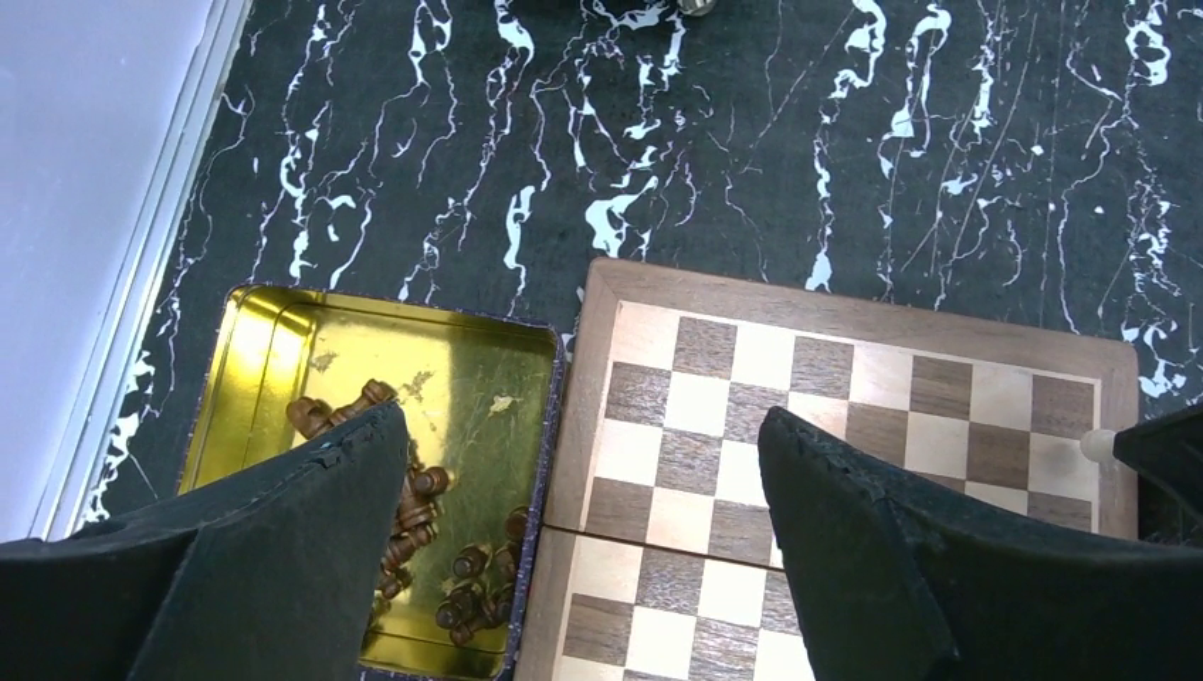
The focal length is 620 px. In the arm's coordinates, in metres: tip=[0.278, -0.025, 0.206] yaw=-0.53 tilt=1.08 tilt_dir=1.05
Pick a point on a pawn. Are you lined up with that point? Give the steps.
Pawn: at (1095, 443)
Where the gripper would land if it went straight down: (593, 448)
Gap right in the image: about 0.252 m
Gap up in the image: about 0.001 m
Image right, in the arm's axes = (cos(yaw), sin(yaw)) = (cos(-0.53), sin(-0.53)) = (0.863, -0.506)
Image up, in the arm's axes = (-sin(yaw), cos(yaw)) = (0.506, 0.863)
Move = gap right * image right + gap up * image up = 0.252 * (0.863, -0.506) + 0.001 * (0.506, 0.863) = (0.218, -0.127) m
Target = tip + move = (0.278, -0.025) + (0.218, -0.127) = (0.496, -0.152) m
Length of the move = sqrt(0.218^2 + (-0.127)^2) = 0.252 m
Lined up (within 0.02 m)? 0.252 >= 0.02, so no
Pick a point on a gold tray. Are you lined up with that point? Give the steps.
Gold tray: at (307, 341)
Where the gripper would land if it went straight down: (593, 448)
Gap right in the image: about -0.166 m
Gap up in the image: about 0.063 m
Image right, in the arm's axes = (cos(yaw), sin(yaw)) = (cos(-0.53), sin(-0.53)) = (0.863, -0.506)
Image up, in the arm's axes = (-sin(yaw), cos(yaw)) = (0.506, 0.863)
Move = gap right * image right + gap up * image up = -0.166 * (0.863, -0.506) + 0.063 * (0.506, 0.863) = (-0.111, 0.138) m
Target = tip + move = (0.278, -0.025) + (-0.111, 0.138) = (0.167, 0.113) m
Length of the move = sqrt((-0.111)^2 + 0.138^2) = 0.177 m
Lined up (within 0.02 m)? 0.177 >= 0.02, so no
